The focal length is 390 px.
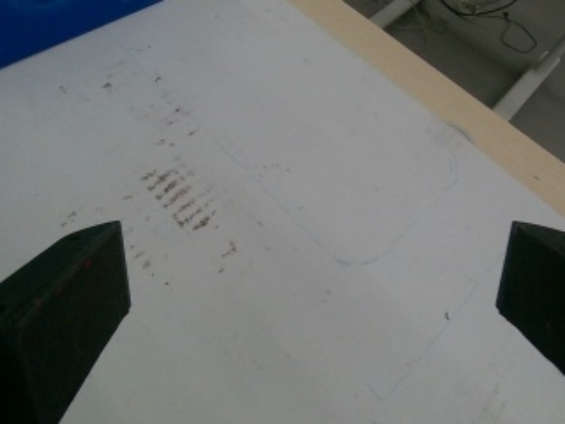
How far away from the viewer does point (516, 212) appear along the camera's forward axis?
36.0 centimetres

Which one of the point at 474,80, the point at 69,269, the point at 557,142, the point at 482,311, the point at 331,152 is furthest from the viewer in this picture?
the point at 474,80

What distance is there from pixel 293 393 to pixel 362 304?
8.4cm

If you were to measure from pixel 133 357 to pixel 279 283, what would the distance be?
0.117 meters

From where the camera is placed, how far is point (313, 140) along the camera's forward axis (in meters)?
0.373

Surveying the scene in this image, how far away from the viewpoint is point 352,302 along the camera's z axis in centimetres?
30.1

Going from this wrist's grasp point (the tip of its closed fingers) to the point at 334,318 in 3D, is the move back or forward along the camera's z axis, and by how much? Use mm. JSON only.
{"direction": "forward", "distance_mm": 181}

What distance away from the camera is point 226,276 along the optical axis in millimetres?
299

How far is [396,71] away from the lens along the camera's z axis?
17.87 inches

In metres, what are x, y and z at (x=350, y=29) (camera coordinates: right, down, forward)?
(0.085, -0.229, 0.480)

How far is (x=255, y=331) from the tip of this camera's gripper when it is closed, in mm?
190

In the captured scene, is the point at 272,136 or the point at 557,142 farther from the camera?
the point at 557,142

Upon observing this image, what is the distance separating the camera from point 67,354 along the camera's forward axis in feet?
0.224

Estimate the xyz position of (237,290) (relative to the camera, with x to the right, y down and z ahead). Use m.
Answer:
(-0.035, 0.060, 0.295)

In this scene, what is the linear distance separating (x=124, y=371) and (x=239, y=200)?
0.513 ft

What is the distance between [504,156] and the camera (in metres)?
0.412

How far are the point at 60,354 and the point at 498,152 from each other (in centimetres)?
44.8

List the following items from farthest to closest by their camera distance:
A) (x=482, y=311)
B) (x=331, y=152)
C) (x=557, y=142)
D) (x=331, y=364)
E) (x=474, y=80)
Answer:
(x=474, y=80)
(x=557, y=142)
(x=331, y=152)
(x=482, y=311)
(x=331, y=364)

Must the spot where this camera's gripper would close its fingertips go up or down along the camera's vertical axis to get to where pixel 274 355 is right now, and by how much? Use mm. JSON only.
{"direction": "down", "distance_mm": 97}

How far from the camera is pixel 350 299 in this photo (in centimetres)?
30.2

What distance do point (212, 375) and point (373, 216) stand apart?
18.5 cm

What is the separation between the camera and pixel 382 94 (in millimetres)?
415

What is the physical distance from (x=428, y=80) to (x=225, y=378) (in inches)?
15.58

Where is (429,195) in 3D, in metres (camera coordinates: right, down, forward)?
(0.136, -0.016, 0.358)

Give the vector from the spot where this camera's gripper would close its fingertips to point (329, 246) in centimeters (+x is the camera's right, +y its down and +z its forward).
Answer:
(3.2, 2.2, 20.9)

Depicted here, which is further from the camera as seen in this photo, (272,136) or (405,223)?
(272,136)

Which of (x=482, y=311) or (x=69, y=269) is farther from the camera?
(x=482, y=311)
